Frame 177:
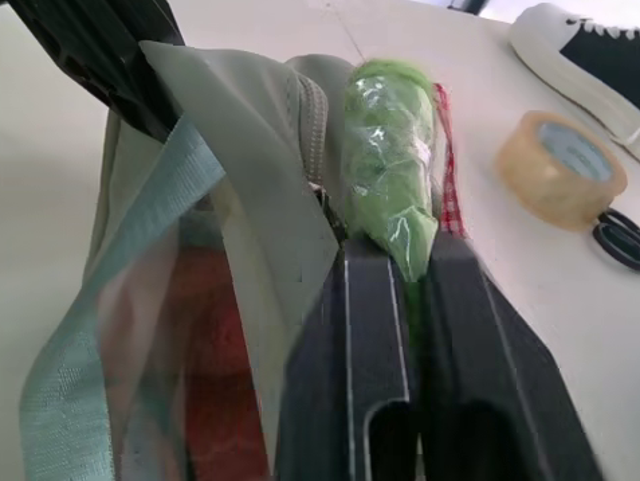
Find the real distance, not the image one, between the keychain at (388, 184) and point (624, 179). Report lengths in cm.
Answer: 45.8 cm
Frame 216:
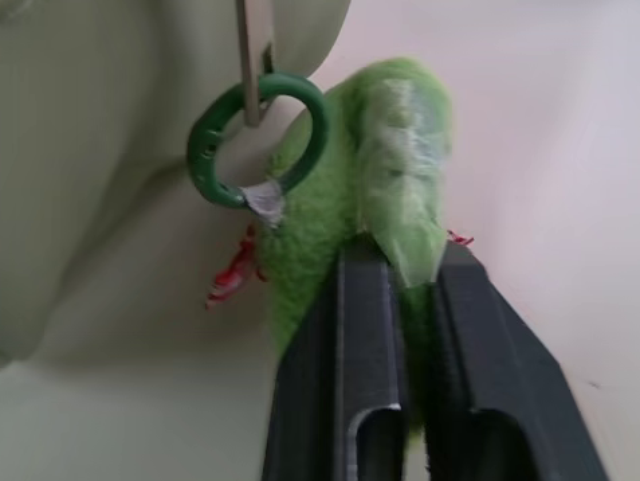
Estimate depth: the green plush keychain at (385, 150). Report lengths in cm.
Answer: 8.4 cm
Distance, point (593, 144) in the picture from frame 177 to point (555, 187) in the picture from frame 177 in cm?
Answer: 9.2 cm
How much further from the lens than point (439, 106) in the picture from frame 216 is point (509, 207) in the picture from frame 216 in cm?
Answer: 2.6 cm
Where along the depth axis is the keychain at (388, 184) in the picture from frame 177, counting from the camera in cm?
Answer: 8.4 cm
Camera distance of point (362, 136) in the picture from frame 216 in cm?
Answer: 9.1 cm
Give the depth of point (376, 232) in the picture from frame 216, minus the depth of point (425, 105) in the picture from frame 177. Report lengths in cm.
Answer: -2.3 cm
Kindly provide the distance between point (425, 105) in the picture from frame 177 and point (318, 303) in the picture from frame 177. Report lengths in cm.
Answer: 5.2 cm
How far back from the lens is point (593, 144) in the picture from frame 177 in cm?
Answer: 48.2 cm
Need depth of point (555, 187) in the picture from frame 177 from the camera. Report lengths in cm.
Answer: 43.0 cm
